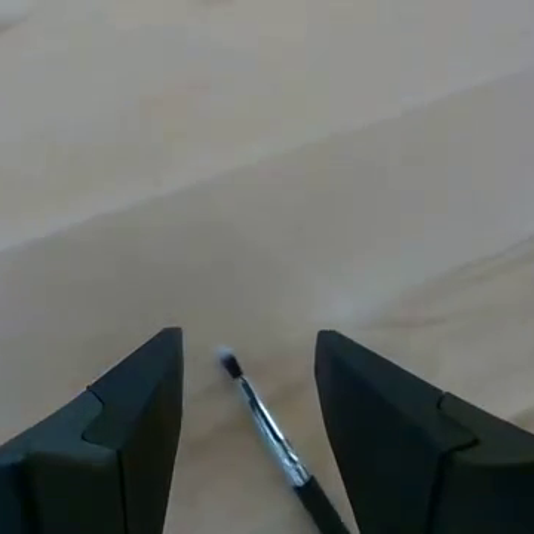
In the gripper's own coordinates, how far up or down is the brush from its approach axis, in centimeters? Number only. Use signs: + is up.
-4.3
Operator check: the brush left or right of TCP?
right
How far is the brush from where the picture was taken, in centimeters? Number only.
12.7
